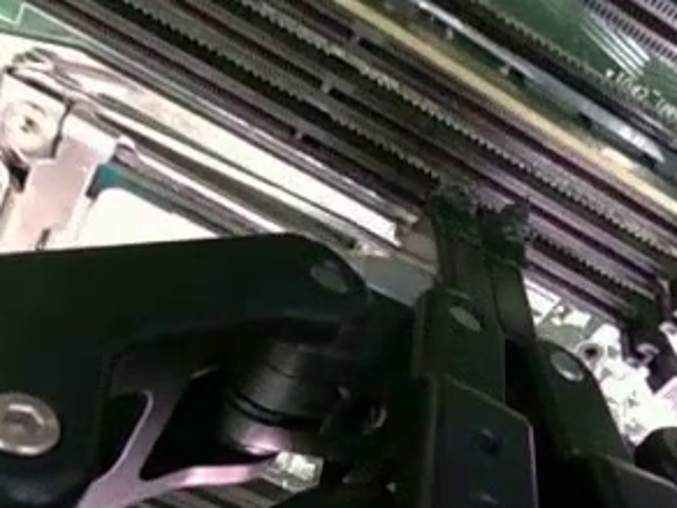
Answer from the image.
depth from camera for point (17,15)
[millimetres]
That's 158 millimetres.
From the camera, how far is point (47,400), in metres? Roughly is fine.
That's 0.08 metres.
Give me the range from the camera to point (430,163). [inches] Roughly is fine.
It's roughly 6 inches from the lens.
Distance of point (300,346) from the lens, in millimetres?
It's 105 millimetres away.
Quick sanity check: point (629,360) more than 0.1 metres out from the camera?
Yes
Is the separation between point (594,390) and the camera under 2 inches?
No
